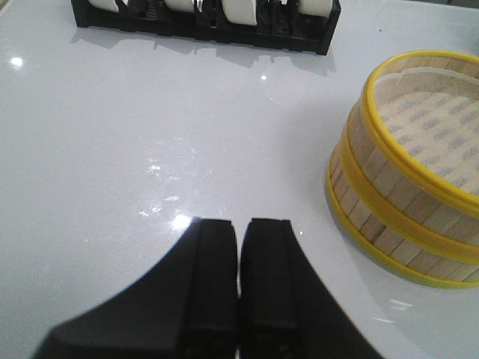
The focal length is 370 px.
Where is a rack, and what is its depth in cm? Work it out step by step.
Pixel: (210, 25)
Edge pixels: (82, 27), (335, 27)
Apparent size = 335 - 82 = 253 px
Real size: about 39.7 cm
Distance = focal length * real size / apparent size = 370 * 39.7 / 253 = 58.1 cm
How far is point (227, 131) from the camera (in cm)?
47.5
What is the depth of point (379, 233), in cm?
35.7
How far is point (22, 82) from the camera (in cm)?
48.8
